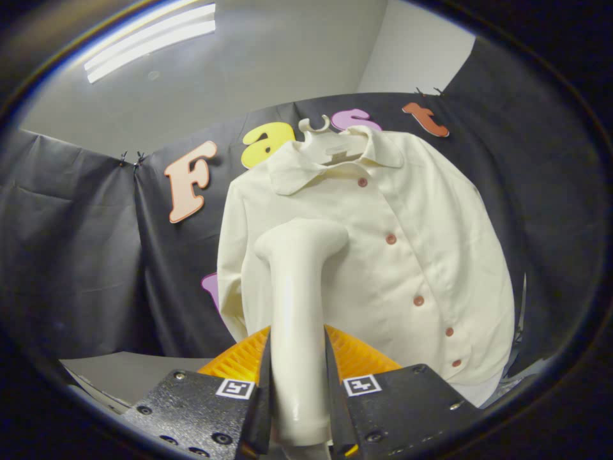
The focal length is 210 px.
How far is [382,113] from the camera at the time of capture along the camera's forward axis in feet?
2.509

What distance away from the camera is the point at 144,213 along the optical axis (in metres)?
0.665

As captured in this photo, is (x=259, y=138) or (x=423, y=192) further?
(x=259, y=138)

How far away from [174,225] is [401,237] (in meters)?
0.721

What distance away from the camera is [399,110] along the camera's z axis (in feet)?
2.526

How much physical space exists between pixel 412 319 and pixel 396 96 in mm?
1186

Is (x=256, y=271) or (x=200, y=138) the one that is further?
(x=200, y=138)

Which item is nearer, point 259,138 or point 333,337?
point 333,337

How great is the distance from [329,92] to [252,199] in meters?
2.428

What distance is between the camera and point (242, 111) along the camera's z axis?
1819mm

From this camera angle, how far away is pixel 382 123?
2.421 ft

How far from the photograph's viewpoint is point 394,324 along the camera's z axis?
21.7 centimetres

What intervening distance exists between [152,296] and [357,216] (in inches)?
27.83

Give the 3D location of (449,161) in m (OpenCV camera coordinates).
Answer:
(0.275, -0.153, 0.315)

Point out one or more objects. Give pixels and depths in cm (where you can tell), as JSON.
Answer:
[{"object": "cream button-up shirt", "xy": [398, 255], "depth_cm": 25.3}, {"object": "ceiling light", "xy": [150, 42]}, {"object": "black cloth wall", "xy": [73, 237]}, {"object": "cream garment steamer", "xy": [296, 300], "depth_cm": 12.9}, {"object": "pale hanger", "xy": [316, 137]}]

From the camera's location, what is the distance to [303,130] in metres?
0.385

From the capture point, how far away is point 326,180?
30.1 centimetres

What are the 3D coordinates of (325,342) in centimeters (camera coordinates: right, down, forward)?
(1.3, 8.0, 11.2)
